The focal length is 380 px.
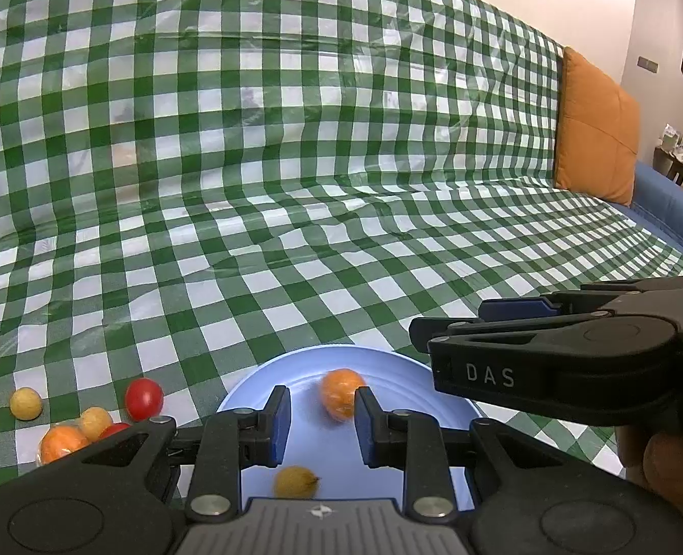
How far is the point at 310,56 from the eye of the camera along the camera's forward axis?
0.510 meters

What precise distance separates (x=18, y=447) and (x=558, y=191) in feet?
3.621

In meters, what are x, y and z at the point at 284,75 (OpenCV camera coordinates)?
(-0.082, -0.303, 0.504)

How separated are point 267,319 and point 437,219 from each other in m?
0.360

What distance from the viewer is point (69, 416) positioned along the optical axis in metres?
0.225

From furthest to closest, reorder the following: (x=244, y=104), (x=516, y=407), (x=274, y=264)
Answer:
(x=244, y=104) > (x=274, y=264) > (x=516, y=407)

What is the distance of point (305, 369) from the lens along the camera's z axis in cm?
29.2

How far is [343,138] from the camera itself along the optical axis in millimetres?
595

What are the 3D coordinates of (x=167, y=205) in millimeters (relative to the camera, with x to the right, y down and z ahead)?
(-241, -104, 482)

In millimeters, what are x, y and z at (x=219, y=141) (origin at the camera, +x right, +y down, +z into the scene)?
(-169, -193, 489)

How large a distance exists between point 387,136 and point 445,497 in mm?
645

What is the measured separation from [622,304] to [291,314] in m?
0.291

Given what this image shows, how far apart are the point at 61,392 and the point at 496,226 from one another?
65.7 centimetres

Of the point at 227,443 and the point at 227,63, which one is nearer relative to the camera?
the point at 227,443

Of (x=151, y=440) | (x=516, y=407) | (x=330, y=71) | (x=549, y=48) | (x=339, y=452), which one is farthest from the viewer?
(x=549, y=48)

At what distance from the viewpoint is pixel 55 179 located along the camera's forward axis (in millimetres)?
375

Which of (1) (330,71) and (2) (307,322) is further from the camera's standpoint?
(1) (330,71)

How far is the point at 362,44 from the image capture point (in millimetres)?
542

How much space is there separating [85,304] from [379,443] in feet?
1.150

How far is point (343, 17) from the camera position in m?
0.507

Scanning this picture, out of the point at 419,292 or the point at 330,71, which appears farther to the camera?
the point at 330,71

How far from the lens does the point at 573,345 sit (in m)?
0.090

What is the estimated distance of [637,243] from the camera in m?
0.759
